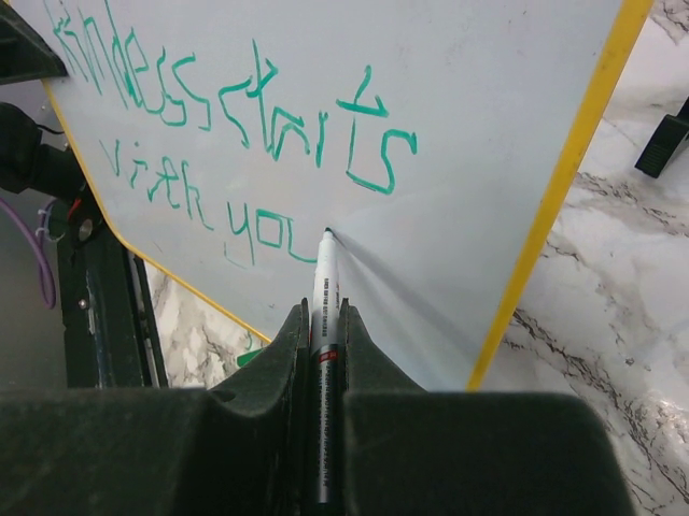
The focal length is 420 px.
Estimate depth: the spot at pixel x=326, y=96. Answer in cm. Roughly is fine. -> 16 cm.
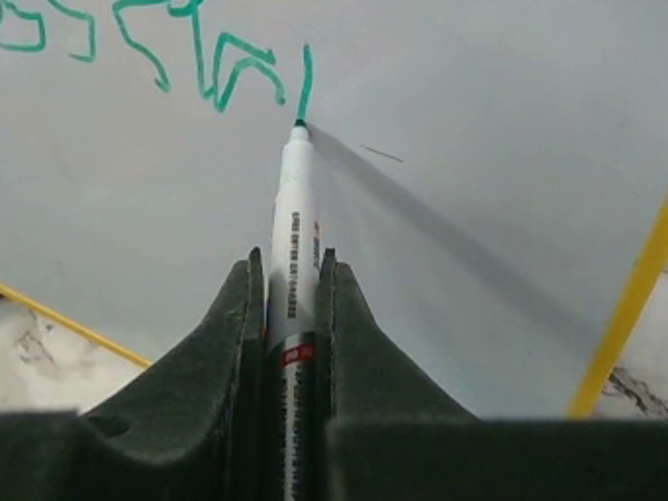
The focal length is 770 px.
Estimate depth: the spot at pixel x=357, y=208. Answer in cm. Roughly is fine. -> 21 cm.
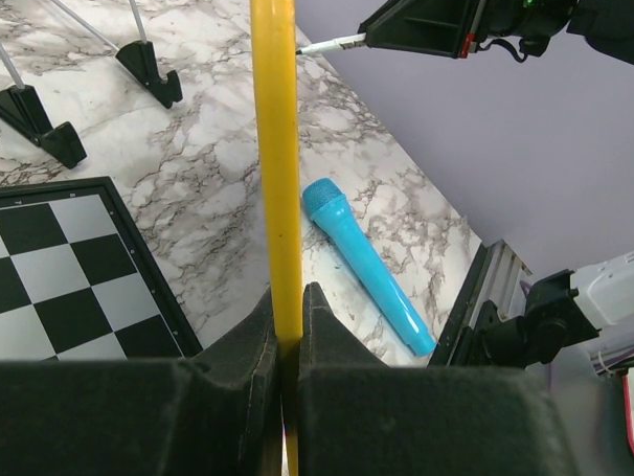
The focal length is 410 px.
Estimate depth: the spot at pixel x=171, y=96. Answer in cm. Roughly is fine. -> 44 cm.
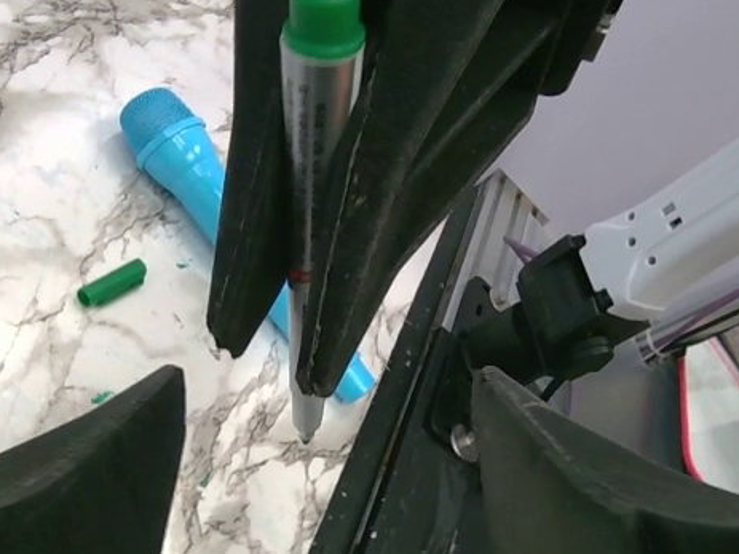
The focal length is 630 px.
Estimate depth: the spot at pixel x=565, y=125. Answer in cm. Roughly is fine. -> 71 cm.
